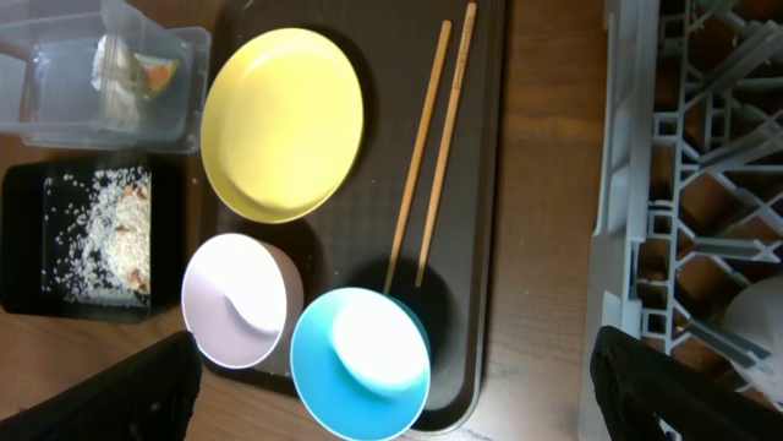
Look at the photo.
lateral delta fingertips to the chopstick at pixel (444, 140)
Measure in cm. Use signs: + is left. -4.5
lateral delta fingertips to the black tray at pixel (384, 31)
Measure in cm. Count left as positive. +0.5
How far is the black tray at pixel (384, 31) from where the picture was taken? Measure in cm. 35.5
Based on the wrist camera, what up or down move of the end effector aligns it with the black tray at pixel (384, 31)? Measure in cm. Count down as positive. -7.7
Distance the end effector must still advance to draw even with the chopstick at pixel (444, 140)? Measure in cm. 25.4
